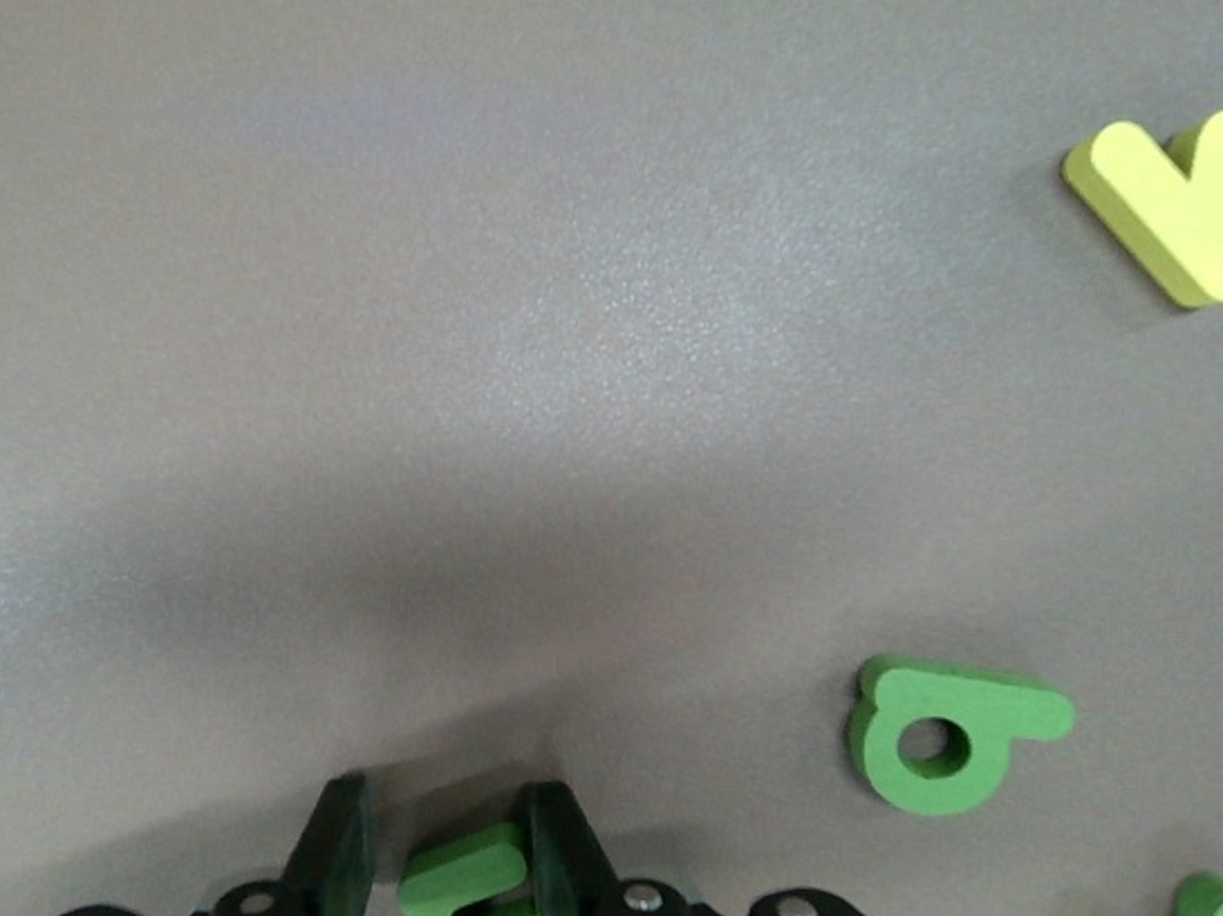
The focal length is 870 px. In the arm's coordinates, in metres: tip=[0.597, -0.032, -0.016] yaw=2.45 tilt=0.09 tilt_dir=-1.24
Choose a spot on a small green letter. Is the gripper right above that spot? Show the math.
Small green letter: pixel (473, 903)
Going straight down, the gripper lands at: (453, 829)
Offset right in the image ≈ 0.005 m
Offset up in the image ≈ -0.008 m
Image right, in the arm's axes = (cos(yaw), sin(yaw)) = (cos(2.45), sin(2.45)) = (-0.770, 0.638)
Image up, in the arm's axes = (-sin(yaw), cos(yaw)) = (-0.638, -0.770)
Move = offset right × image right + offset up × image up = 0.005 × (-0.770, 0.638) + (-0.008) × (-0.638, -0.770) = (0.001, 0.009) m
New position = tip + move = (0.597, -0.032) + (0.001, 0.009) = (0.598, -0.023) m
Length of the move = √(0.001² + 0.009²) = 0.009 m
Lined up (within 0.02 m)? 0.009 < 0.02, so yes
